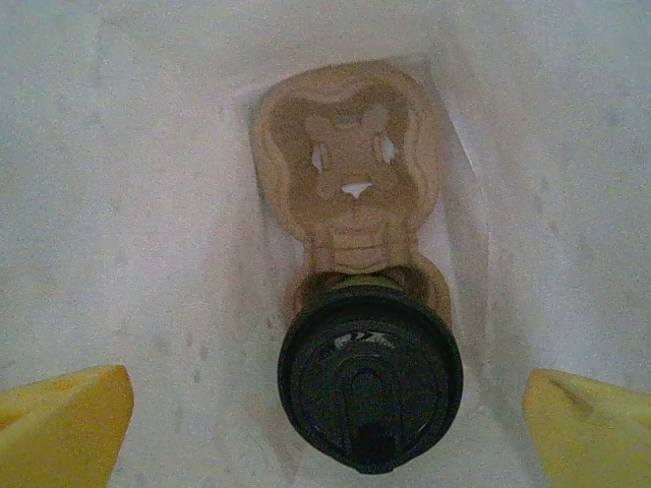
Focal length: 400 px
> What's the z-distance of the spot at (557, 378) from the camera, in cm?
Roughly 8.4cm.
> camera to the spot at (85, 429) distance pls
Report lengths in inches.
Roughly 3.1in.
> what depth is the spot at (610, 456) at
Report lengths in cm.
Roughly 6.8cm.
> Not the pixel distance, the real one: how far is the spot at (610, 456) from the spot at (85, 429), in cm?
Roughly 9.7cm.
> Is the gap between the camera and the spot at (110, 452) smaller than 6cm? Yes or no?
No.
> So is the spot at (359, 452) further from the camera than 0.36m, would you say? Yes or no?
No.
